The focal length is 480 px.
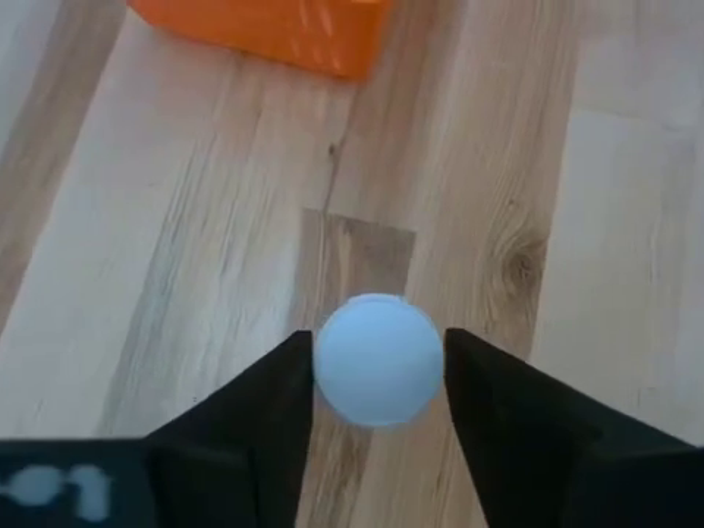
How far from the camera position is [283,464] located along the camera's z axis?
74 millimetres

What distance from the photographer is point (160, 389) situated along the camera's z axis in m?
0.154

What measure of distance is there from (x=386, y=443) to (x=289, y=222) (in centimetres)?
8.0

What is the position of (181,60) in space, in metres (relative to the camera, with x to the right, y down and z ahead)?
(-0.066, -0.078, 0.182)

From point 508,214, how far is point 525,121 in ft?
0.119

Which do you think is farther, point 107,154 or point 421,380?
point 107,154

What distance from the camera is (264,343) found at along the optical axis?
156 mm

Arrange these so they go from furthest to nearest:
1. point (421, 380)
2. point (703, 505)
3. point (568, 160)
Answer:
point (568, 160) → point (421, 380) → point (703, 505)

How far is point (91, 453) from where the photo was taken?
0.035m

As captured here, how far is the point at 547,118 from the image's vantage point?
0.171 m

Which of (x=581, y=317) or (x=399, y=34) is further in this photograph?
(x=399, y=34)

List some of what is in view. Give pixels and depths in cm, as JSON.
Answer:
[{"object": "smooth round white cap", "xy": [379, 360], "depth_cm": 9.5}]

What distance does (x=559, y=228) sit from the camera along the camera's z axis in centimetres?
16.2

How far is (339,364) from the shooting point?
0.312 ft

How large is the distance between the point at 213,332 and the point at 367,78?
10.7 cm

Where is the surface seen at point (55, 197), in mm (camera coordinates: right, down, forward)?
(-109, -24, 170)

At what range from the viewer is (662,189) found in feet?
0.538

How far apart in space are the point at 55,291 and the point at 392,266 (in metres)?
0.118
